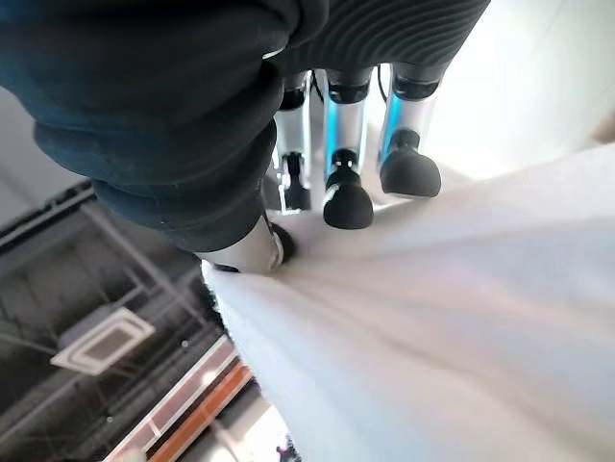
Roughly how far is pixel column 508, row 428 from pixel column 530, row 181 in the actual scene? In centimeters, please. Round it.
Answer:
11 centimeters
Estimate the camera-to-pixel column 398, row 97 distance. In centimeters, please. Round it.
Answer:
12 centimeters
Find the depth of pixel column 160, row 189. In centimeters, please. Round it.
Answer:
6 centimeters
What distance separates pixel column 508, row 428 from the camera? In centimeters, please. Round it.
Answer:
9 centimeters
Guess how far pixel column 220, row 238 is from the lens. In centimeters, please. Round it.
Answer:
9 centimeters
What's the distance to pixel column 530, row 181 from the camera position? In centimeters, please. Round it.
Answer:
14 centimeters
